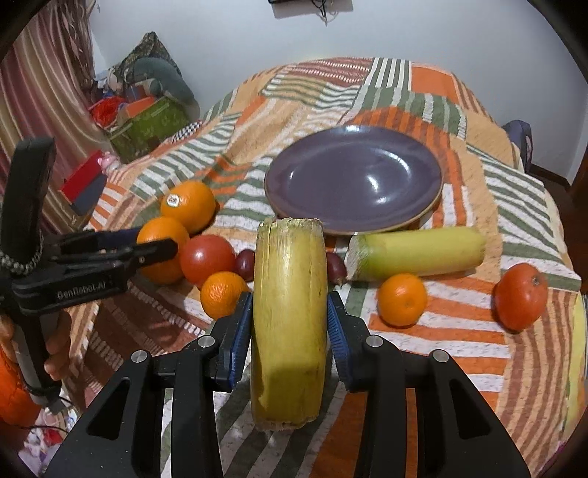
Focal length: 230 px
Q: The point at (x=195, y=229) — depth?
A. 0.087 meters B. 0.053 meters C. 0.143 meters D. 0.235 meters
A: D. 0.235 meters
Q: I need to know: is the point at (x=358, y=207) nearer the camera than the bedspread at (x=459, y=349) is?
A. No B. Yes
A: A. No
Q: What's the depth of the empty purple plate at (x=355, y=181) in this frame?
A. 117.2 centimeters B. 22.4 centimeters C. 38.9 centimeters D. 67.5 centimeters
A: B. 22.4 centimeters
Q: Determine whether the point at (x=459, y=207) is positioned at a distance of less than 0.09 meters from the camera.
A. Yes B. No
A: B. No
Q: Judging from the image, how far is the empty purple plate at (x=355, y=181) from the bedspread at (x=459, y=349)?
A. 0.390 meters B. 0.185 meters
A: B. 0.185 meters
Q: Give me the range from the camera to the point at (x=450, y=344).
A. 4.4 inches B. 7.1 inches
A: A. 4.4 inches
